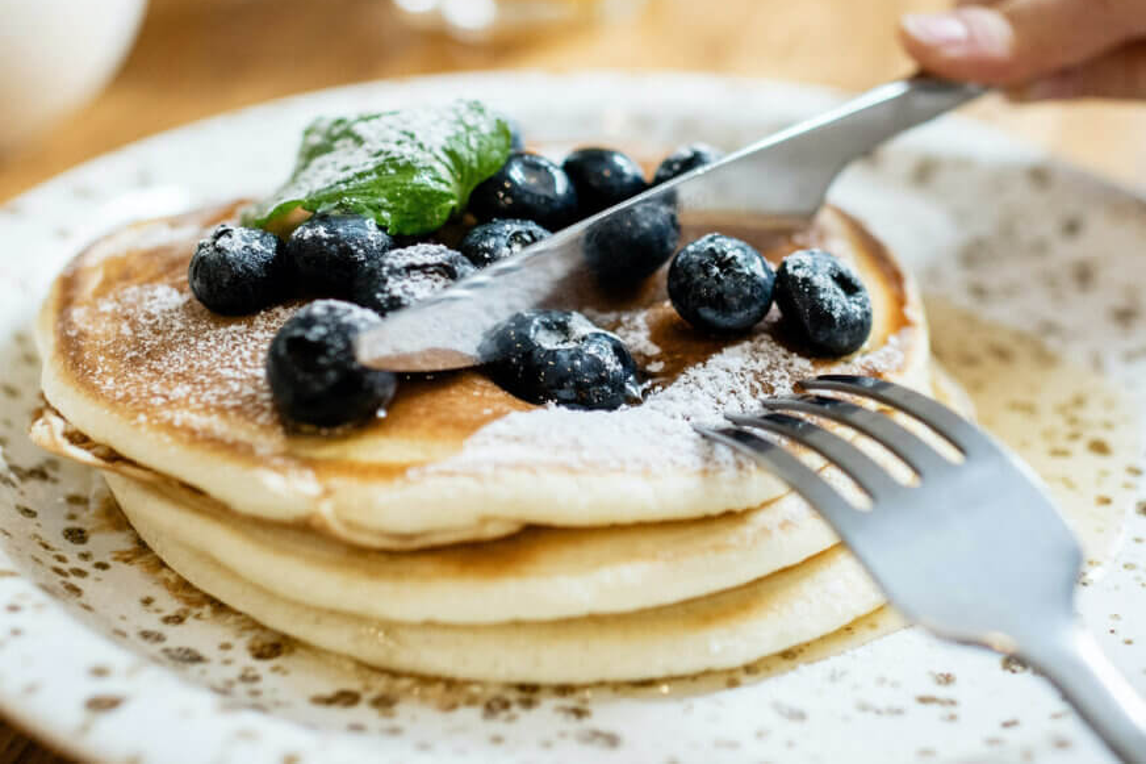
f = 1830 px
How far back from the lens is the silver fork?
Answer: 20.1 cm
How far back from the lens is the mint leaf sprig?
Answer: 23.8 cm
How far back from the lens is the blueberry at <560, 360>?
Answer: 22.4 cm
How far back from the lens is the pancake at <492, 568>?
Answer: 21.2 cm
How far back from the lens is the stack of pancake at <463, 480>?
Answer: 20.9 cm
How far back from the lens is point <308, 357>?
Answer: 21.1 cm
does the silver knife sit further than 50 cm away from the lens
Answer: no
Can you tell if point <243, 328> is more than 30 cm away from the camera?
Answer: no
